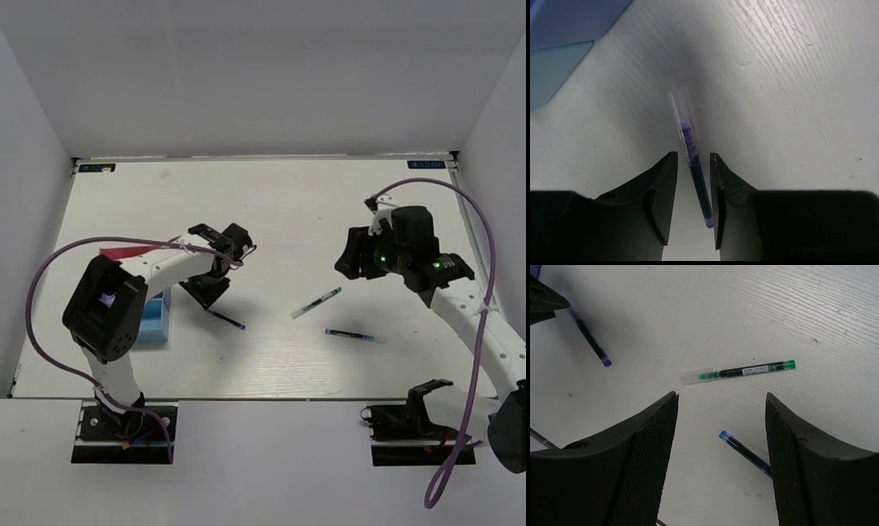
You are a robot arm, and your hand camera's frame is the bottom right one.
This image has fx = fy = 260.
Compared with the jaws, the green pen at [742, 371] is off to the right.
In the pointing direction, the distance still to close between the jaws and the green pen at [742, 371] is 0.106 metres.
